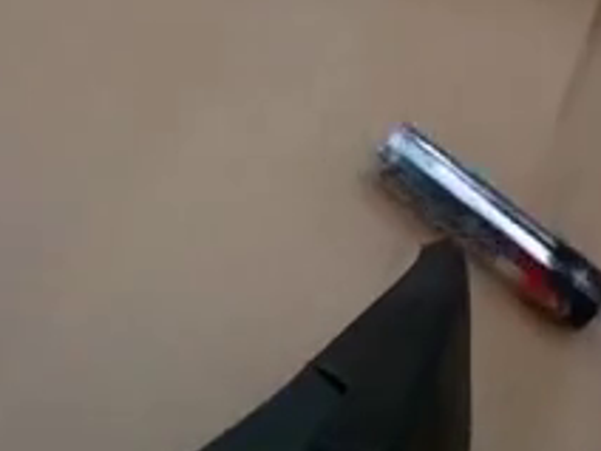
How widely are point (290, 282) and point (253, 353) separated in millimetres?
12

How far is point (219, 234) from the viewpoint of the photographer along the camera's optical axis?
14.0cm

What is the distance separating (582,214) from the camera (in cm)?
15.8

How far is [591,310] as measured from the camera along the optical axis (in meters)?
0.14

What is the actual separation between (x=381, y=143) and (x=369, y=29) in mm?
25

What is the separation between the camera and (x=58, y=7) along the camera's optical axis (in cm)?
15.4

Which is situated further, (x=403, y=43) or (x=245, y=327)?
(x=403, y=43)

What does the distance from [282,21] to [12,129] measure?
0.161 ft

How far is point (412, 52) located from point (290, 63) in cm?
2.4

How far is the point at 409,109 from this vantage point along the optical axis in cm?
16.0

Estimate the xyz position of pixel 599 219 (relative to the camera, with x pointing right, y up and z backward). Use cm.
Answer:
(5.3, 0.1, -15.8)

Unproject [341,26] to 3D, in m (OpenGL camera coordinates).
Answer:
(0.008, 0.036, -0.166)

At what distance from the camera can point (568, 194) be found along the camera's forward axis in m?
0.16

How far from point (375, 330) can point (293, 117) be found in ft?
0.25

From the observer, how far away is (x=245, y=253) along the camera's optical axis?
0.457ft

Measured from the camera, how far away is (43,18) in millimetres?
152

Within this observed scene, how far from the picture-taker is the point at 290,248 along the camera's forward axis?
0.14 meters

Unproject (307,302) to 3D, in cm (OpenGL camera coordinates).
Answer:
(0.2, -1.1, -13.8)

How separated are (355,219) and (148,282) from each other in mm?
33

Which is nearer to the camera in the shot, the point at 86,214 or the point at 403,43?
the point at 86,214
